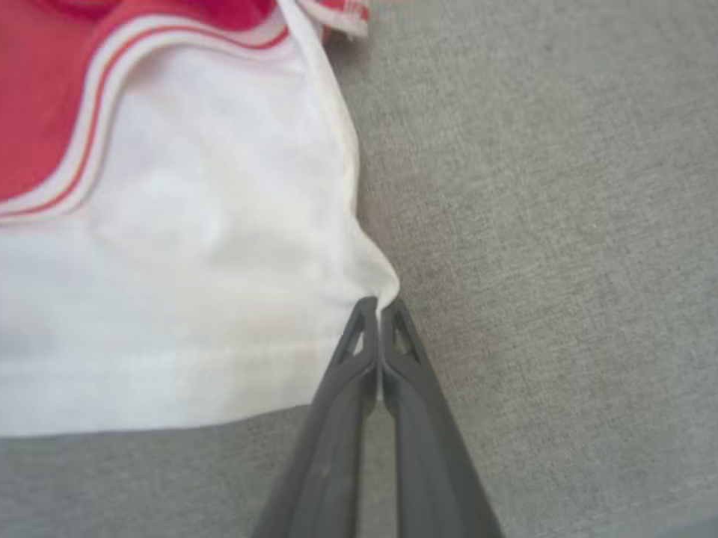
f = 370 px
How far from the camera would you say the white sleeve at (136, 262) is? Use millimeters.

118 millimeters, roughly.

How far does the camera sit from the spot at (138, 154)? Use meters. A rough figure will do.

About 0.12 meters.

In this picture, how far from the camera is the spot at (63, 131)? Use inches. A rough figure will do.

Looks like 5 inches.

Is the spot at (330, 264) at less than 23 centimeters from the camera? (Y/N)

Y.

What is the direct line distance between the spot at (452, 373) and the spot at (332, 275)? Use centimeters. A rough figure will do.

Roughly 5 centimeters in a straight line.

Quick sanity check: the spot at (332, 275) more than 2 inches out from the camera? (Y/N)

Y.

